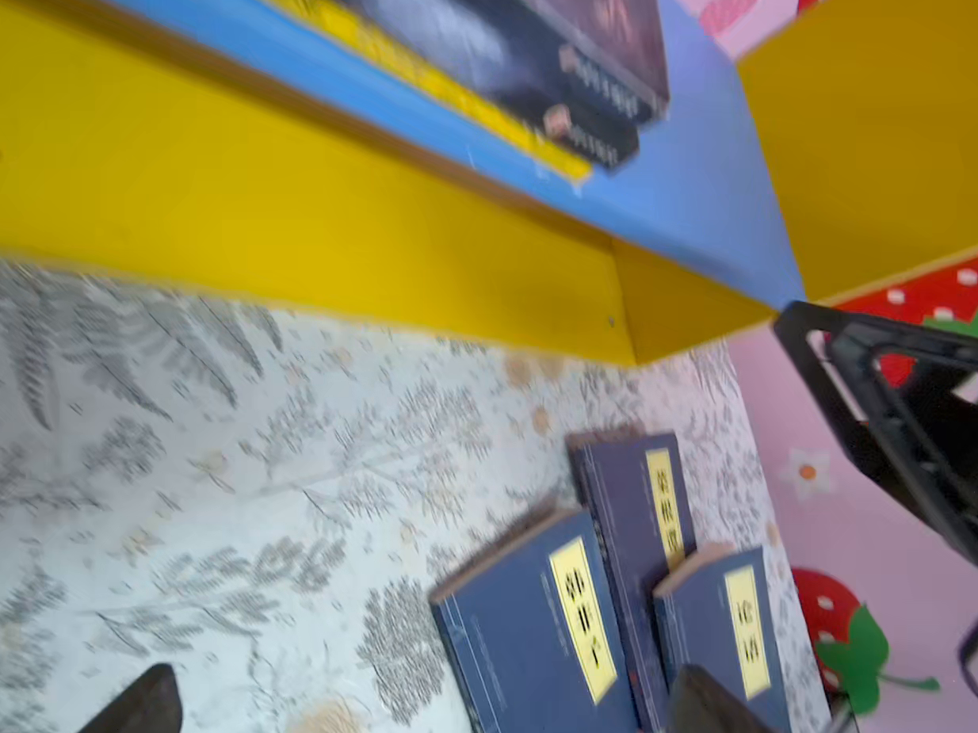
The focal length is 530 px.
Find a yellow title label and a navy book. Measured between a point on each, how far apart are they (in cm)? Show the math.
Yellow title label: pixel (569, 561), depth ≈ 34.2 cm
Navy book: pixel (526, 620), depth ≈ 31.5 cm
Difference in the image plane ≈ 4.1 cm
Depth difference = 34.2 − 31.5 = 2.7 cm
Distance = √(difference in the image plane² + depth difference²) = √(4.1² + 2.7²) = 4.9 cm
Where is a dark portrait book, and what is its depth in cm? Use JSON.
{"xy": [712, 597], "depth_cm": 40.0}
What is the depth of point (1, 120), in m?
0.20
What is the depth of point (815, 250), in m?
0.38
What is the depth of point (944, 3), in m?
0.33
